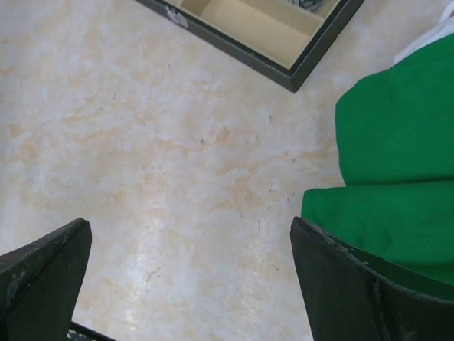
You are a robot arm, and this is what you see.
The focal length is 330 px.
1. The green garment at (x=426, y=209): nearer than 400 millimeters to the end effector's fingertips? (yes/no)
yes
